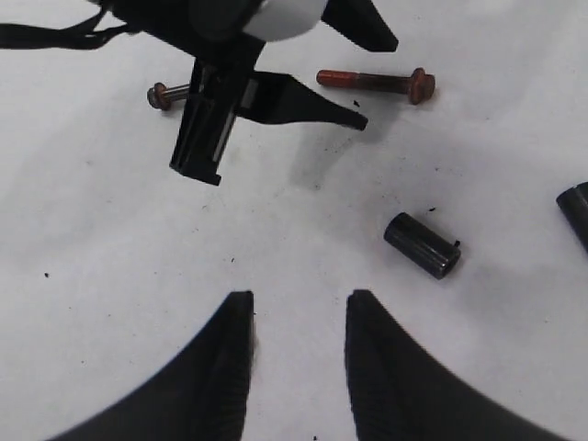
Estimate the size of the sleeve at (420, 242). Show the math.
Real size ~ 3.6 cm
Opposite edges: (390, 222), (455, 265)
Apparent size = sqrt((455 - 390)**2 + (265 - 222)**2) = 78 px
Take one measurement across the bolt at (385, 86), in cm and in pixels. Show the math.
Real size ~ 7.0 cm
Opposite edges: (323, 86), (435, 86)
Apparent size = 435 - 323 = 112 px
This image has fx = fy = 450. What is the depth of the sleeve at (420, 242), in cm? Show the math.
Distance = focal length * real size / apparent size = 450 * 3.6 / 78 = 20.8 cm
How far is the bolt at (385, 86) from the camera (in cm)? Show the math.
Distance = focal length * real size / apparent size = 450 * 7.0 / 112 = 28.1 cm
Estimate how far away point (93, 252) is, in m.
0.309
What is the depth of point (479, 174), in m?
0.230
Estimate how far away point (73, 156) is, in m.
0.350
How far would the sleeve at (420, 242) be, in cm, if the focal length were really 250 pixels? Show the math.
Distance = focal length * real size / apparent size = 250 * 3.6 / 78 = 11.5 cm
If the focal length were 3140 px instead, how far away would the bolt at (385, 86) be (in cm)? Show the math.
Distance = focal length * real size / apparent size = 3140 * 7.0 / 112 = 196.2 cm
